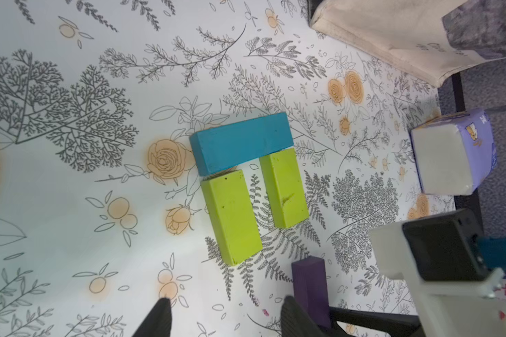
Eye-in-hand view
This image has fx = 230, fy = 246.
### How far ahead along the tool axis is the lime blocks from the TCP?
Options: 12.4 centimeters | 7.2 centimeters
7.2 centimeters

### How far ahead along the tool axis is the teal block from the TCP?
Options: 5.2 centimeters | 10.4 centimeters
10.4 centimeters

### In this wrist-cam shot, is the teal block on the left or the right side of the fingers?
Options: right | left
right

### Does the ray from the fingers go within 2 centimeters of the lime blocks?
Options: No | Yes
Yes

